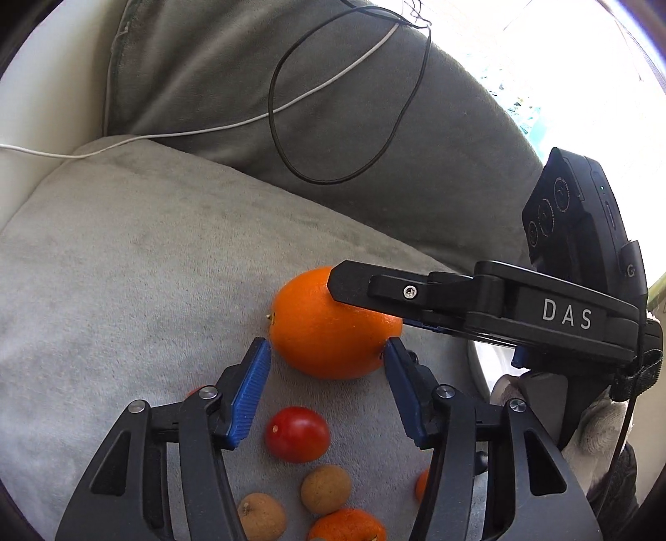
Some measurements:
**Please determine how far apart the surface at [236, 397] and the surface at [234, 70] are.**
Approx. 22.3 cm

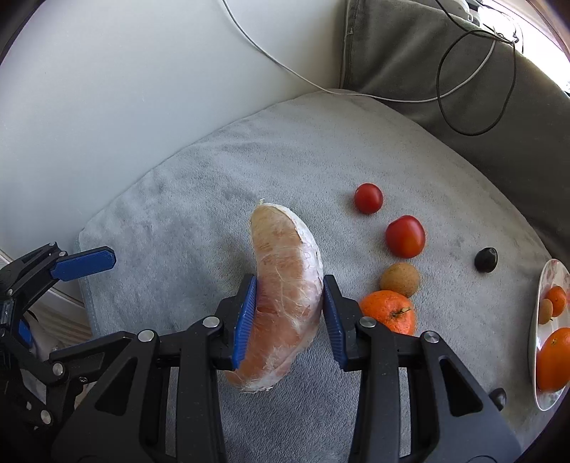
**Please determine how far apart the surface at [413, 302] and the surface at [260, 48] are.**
Approx. 31.8 cm

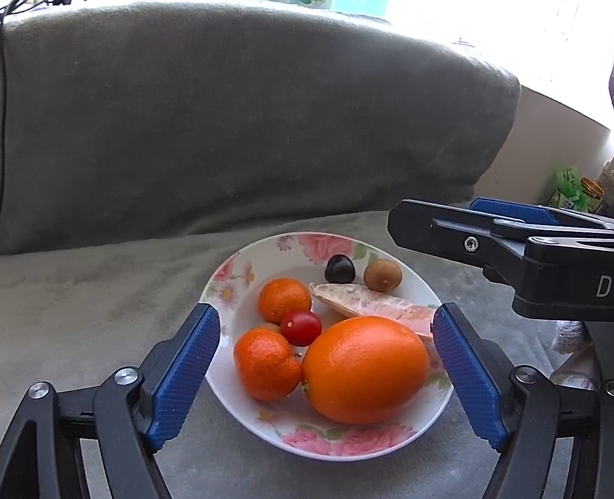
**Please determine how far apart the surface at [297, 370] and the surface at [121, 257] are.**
Approx. 18.0 cm

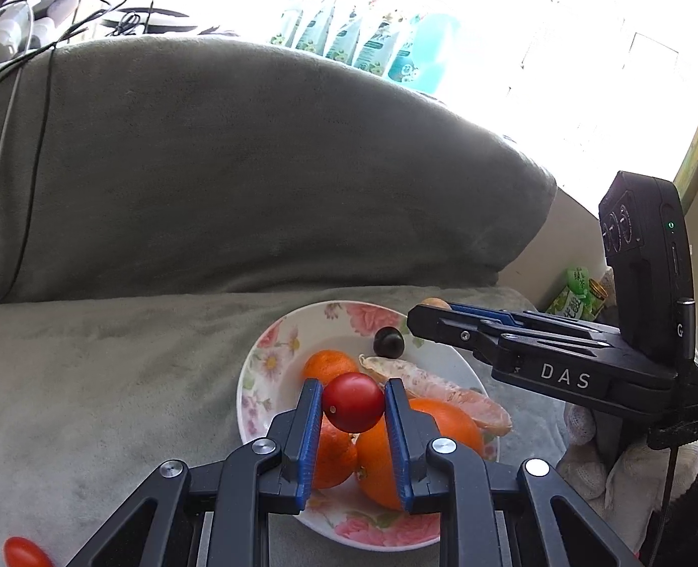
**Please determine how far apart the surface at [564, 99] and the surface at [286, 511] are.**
Approx. 199.2 cm

